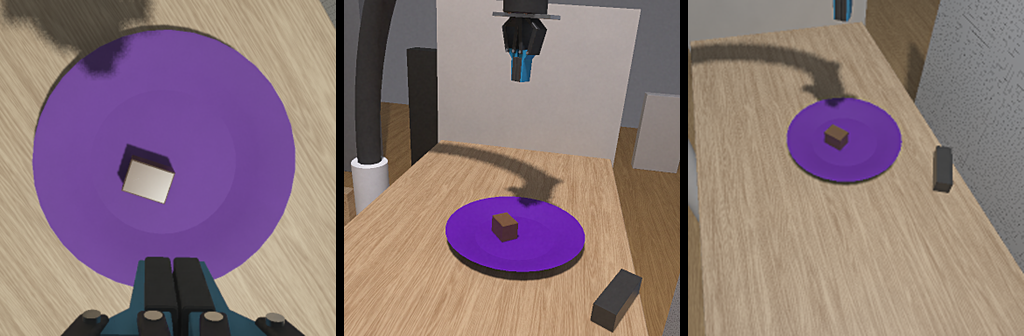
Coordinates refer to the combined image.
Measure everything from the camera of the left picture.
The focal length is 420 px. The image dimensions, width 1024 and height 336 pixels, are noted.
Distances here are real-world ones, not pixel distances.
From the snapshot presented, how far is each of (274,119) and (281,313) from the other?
0.217 m

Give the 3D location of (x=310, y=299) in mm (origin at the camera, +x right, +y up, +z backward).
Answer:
(157, -145, -478)

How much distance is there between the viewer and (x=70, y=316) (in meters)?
0.464

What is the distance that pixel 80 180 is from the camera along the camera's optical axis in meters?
0.433

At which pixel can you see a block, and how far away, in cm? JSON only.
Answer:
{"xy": [148, 179], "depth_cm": 40.5}

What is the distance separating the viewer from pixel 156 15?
41.9 cm

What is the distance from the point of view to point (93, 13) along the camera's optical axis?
0.415 m

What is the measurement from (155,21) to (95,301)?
304mm

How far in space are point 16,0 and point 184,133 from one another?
212mm

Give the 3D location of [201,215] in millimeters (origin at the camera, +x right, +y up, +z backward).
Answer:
(35, -50, -450)

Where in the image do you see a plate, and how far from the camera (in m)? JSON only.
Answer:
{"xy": [177, 127], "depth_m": 0.434}

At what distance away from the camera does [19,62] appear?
418 mm

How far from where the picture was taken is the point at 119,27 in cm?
41.9

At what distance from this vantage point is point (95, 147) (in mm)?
432

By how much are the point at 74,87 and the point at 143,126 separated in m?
0.078

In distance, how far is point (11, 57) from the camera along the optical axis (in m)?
0.416
